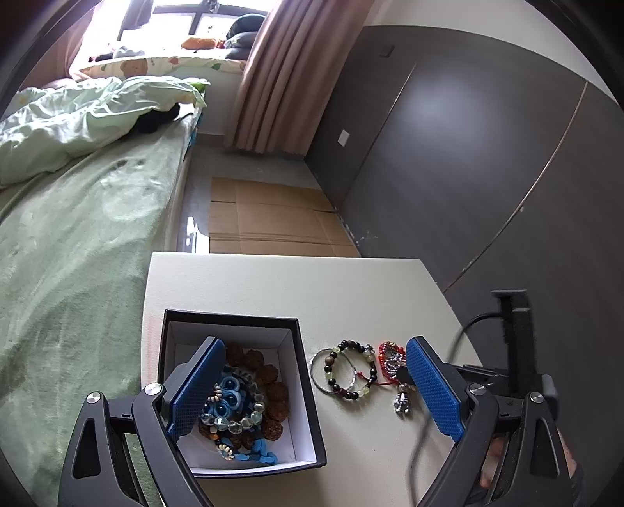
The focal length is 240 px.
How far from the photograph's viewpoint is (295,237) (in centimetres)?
104.3

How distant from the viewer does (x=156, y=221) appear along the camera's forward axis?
0.293 m

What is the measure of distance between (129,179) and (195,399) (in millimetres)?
412

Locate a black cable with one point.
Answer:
(421,443)

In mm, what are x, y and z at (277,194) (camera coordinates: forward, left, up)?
(1232, 193, 410)

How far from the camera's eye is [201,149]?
4.344ft

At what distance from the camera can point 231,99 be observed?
1.162 meters

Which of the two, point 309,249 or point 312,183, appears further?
point 312,183

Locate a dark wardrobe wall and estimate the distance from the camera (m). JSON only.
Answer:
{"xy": [468, 156], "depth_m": 0.594}

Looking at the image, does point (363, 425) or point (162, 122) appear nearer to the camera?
point (363, 425)

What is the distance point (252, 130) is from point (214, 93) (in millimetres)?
373

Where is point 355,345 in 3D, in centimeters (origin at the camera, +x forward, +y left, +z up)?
(24.9, -4.6, -8.0)

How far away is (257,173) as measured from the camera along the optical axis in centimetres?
131.8

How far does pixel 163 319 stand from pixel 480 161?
837 millimetres

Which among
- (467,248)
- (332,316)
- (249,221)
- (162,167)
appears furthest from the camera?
(249,221)

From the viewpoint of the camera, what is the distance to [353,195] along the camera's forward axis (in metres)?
1.160

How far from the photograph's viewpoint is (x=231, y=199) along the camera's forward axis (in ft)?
3.504

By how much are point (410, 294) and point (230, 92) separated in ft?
5.028

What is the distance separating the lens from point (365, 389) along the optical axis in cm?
21.7
